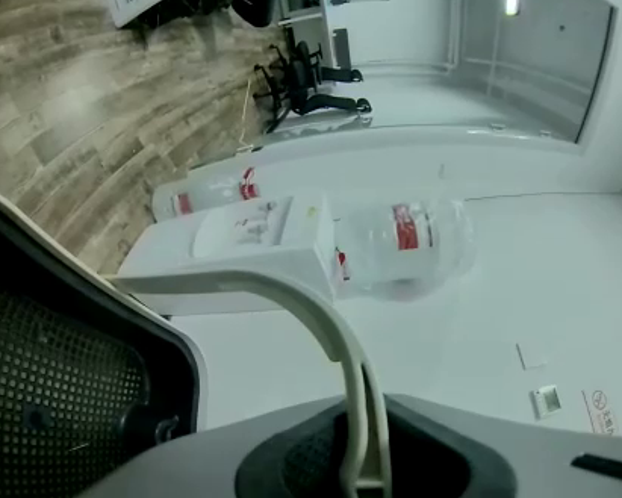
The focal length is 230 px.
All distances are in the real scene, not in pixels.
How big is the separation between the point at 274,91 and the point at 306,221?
256.6 cm

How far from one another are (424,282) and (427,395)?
0.385 meters

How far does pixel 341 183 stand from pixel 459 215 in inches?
28.49

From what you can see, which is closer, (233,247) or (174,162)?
(233,247)

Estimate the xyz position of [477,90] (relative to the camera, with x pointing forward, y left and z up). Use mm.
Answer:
(2708, -2404, 2680)

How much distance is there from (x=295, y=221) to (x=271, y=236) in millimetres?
80

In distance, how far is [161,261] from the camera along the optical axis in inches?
29.14

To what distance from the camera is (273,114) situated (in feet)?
8.612

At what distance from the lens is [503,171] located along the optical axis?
0.956 metres

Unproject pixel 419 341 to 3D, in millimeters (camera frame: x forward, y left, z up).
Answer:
(576, -313, -269)

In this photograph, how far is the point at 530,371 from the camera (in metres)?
0.388

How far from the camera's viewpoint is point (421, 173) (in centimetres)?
108.4

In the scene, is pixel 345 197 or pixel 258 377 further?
pixel 345 197

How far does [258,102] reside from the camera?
2.301m

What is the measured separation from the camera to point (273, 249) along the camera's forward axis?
0.606m

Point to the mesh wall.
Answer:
[23,407]

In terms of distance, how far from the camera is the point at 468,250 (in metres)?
0.549
